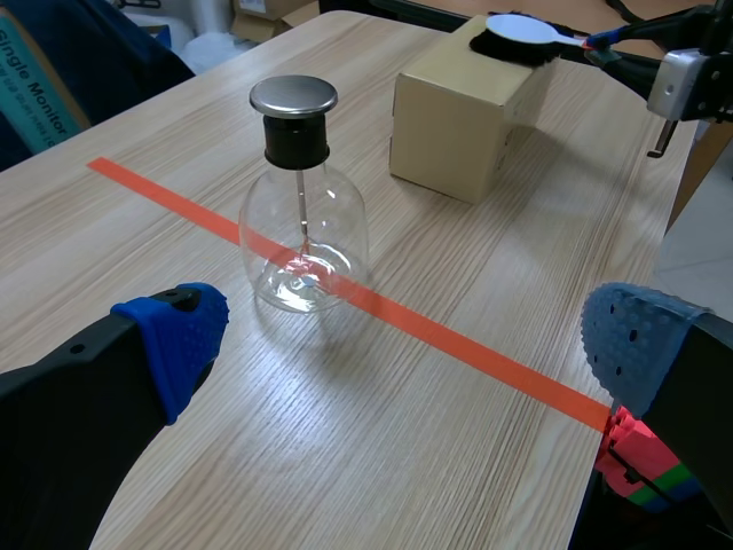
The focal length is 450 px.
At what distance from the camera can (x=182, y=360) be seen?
94 millimetres

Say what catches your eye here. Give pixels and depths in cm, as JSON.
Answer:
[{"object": "cardboard box", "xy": [458, 127], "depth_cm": 38.4}]

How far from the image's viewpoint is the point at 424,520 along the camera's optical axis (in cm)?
25.1

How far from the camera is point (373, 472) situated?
268 mm

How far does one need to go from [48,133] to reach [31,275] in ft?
0.880

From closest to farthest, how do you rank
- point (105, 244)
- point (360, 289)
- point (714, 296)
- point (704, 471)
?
point (704, 471) → point (360, 289) → point (105, 244) → point (714, 296)

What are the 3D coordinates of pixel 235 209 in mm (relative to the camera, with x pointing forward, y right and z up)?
(421, -126, 71)

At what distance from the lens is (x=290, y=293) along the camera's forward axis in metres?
0.324

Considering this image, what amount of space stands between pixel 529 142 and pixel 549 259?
0.183m

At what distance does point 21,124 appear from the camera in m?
0.510

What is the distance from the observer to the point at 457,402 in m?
0.298

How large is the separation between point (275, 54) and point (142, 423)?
67.5 centimetres

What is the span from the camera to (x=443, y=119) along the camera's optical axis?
38.6cm

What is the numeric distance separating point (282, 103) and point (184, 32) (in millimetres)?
2323

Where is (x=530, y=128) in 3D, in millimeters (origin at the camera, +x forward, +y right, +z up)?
(502, 180, 175)

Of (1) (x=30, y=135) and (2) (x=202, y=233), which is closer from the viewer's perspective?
(2) (x=202, y=233)

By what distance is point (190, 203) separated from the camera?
427mm

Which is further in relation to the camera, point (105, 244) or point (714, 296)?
point (714, 296)
